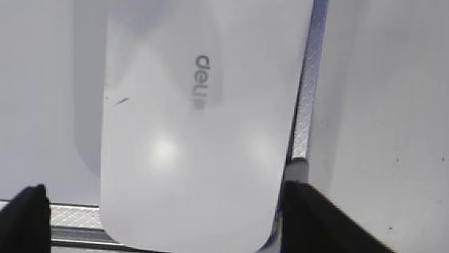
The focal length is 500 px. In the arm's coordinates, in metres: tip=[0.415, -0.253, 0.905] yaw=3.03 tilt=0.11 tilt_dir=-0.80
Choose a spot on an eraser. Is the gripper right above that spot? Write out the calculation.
Eraser: at (206, 80)
Going straight down, the gripper lands at: (171, 140)
Offset right in the image ≈ 0.011 m
Offset up in the image ≈ 0.020 m
Image right, in the arm's axes = (cos(yaw), sin(yaw)) = (cos(3.03), sin(3.03)) = (-0.994, 0.111)
Image up, in the arm's axes = (-sin(yaw), cos(yaw)) = (-0.111, -0.994)
Move = offset right · image right + offset up · image up = 0.011 · (-0.994, 0.111) + 0.020 · (-0.111, -0.994) = (-0.013, -0.019) m
Target = tip + move = (0.415, -0.253) + (-0.013, -0.019) = (0.402, -0.272) m
Distance to move = √((-0.013)² + (-0.019)²) = 0.023 m
Lined up (within 0.02 m)? 0.023 ≥ 0.02, so no
